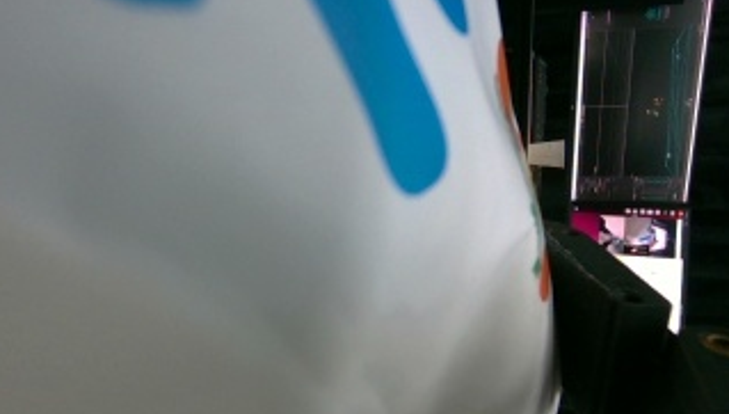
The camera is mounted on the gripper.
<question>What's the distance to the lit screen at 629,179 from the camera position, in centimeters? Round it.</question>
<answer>~176 cm</answer>
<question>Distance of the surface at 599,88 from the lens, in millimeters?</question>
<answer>~1734 mm</answer>
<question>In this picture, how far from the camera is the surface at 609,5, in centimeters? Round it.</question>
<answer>~155 cm</answer>
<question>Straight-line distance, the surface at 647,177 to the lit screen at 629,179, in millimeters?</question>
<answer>~60 mm</answer>
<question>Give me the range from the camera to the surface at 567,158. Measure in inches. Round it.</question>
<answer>~71 in</answer>
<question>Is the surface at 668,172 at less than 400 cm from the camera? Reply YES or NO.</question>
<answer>YES</answer>
